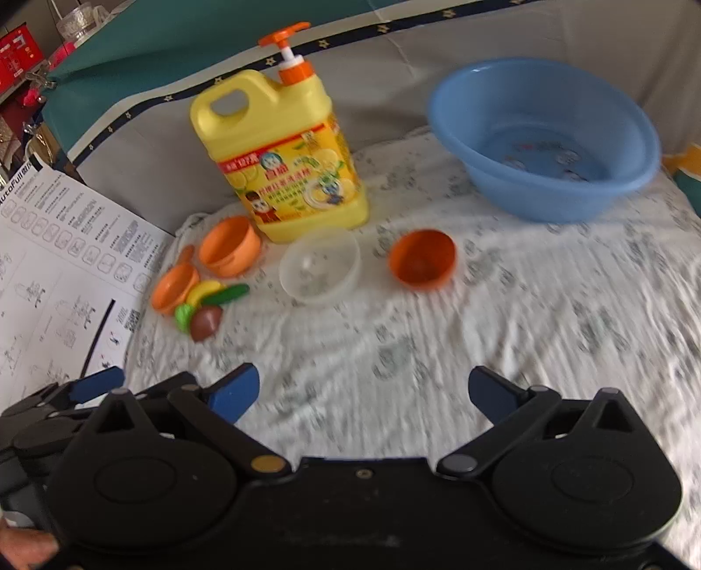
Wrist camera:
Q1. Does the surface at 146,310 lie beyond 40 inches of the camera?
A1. no

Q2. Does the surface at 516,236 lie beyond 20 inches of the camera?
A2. no

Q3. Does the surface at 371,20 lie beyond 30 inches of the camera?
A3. no

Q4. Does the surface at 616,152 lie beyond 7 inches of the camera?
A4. yes

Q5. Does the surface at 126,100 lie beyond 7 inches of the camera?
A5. yes

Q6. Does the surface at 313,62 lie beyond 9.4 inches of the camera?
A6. yes

